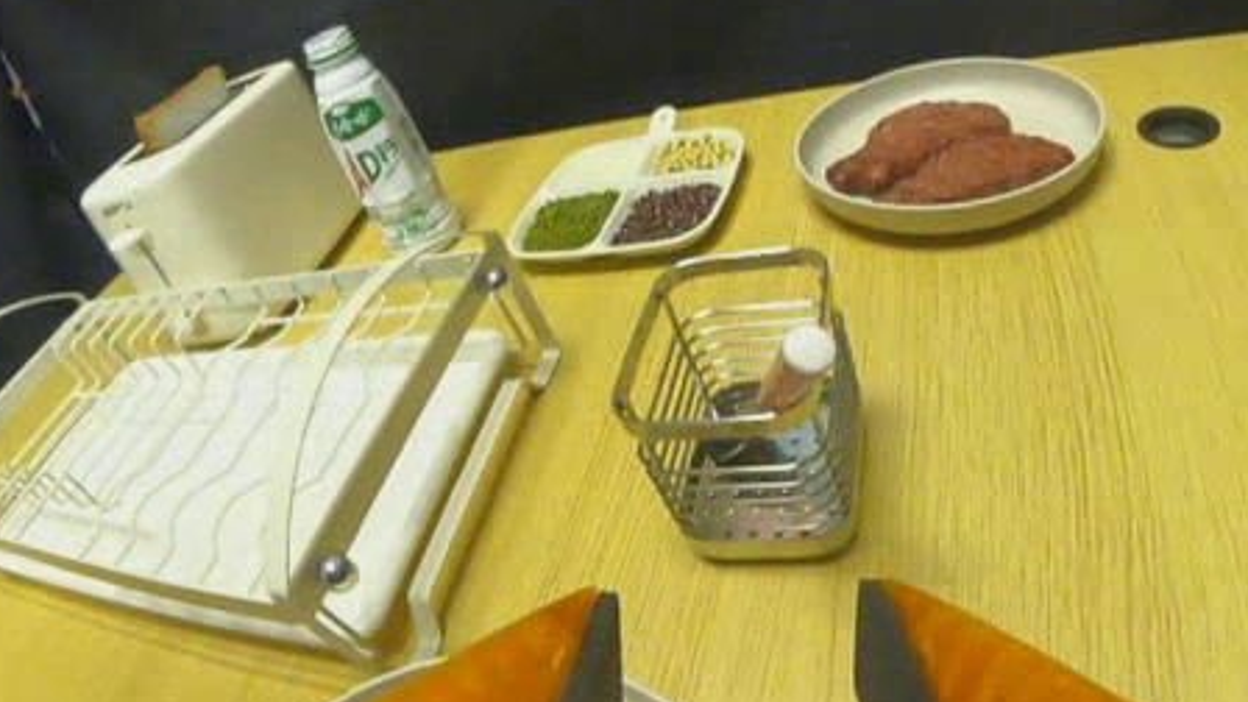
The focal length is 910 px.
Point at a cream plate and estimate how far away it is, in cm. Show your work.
Location: (1043, 98)
Opposite edges: (798, 164), (1105, 130)
Size in the image = √((1105 − 798)² + (164 − 130)²) = 309 px
True size ≈ 20.9 cm
Distance = focal length × true size / size in the image = 910 × 20.9 / 309 = 61.6 cm
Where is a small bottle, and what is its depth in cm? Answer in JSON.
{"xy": [363, 112], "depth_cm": 59.5}
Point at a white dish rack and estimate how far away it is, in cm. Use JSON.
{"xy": [227, 452], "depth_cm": 47.6}
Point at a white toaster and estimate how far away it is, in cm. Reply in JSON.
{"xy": [227, 210], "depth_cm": 58.2}
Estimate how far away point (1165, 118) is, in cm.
59.3
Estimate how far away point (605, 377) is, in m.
0.481
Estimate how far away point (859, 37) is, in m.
0.794
